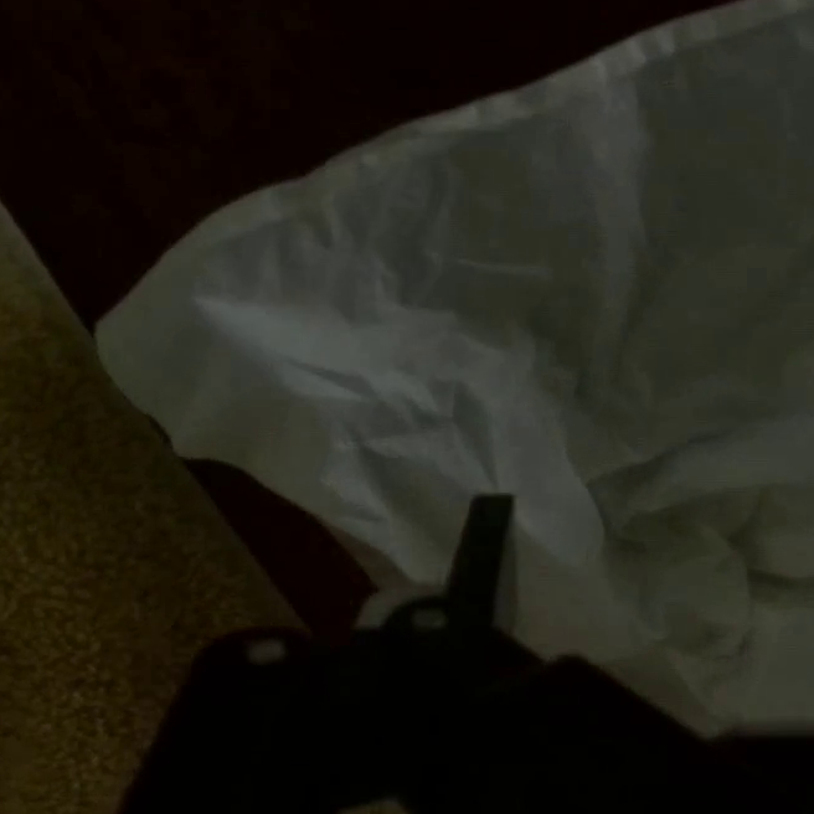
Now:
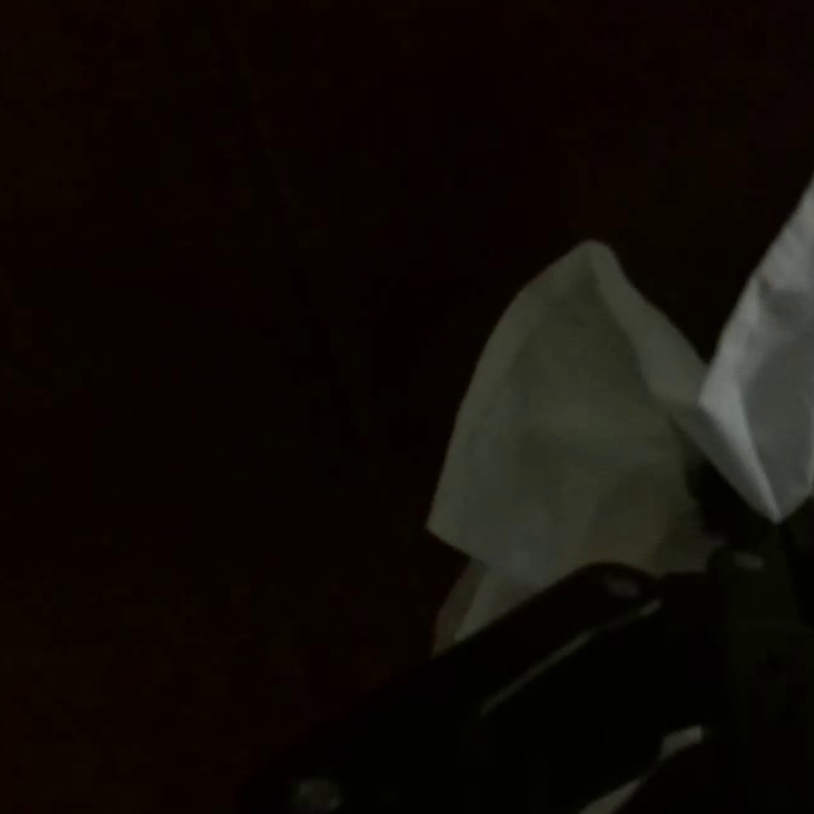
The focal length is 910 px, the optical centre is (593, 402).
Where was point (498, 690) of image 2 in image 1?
on the gripper
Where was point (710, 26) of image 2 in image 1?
out of view
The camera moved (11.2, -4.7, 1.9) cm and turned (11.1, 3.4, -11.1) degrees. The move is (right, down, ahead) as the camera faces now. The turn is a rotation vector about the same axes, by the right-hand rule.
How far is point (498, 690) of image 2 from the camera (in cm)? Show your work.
Same point in image 1: it moves with the camera, so can't triangulate
Depth by eye ≈ 9.9 cm
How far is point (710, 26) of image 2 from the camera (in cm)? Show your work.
Same point in image 1: out of view, so can't triangulate
Depth by eye ≈ 14.5 cm
